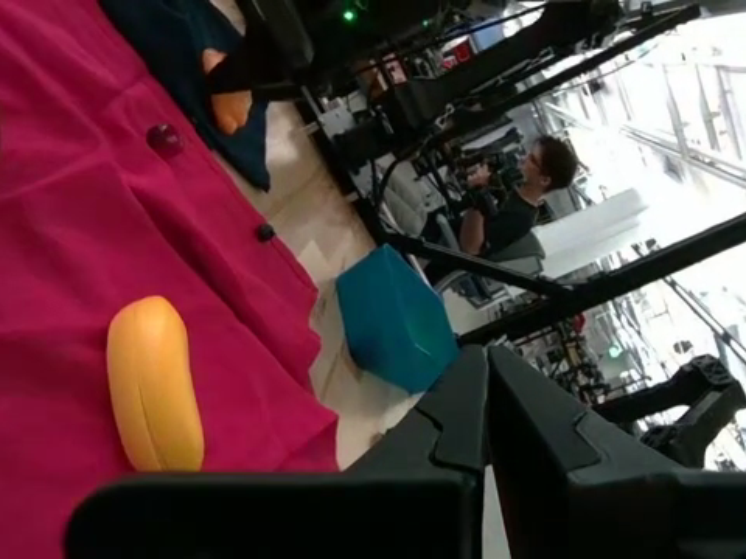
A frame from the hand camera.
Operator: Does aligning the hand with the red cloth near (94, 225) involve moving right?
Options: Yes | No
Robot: No
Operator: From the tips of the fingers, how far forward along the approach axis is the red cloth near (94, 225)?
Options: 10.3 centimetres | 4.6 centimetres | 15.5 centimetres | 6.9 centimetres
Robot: 15.5 centimetres
